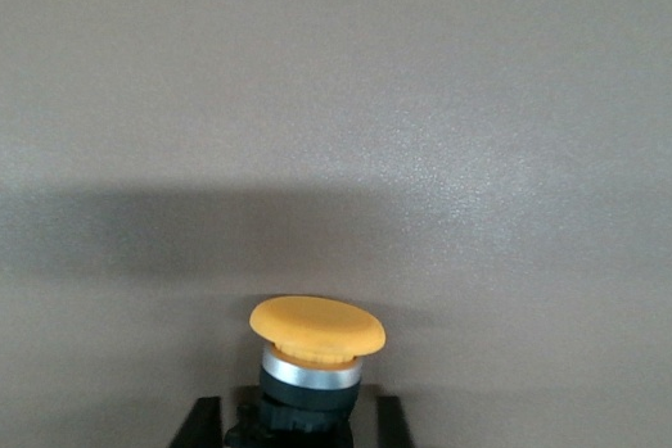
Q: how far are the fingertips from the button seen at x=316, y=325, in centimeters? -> Straight-line range from the fingertips to the button seen at x=316, y=325: 4.2cm.
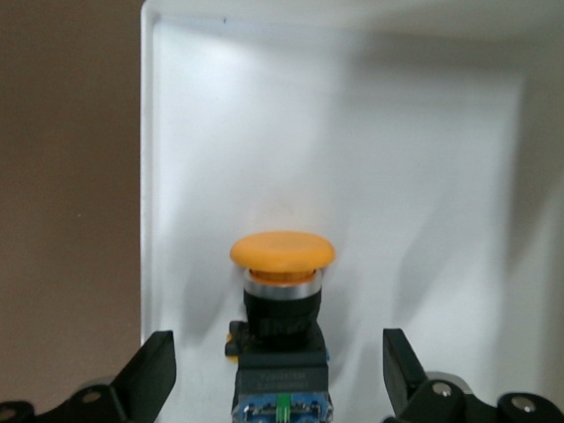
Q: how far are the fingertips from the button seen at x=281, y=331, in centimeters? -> Straight-line range from the fingertips to the button seen at x=281, y=331: 3.3cm.
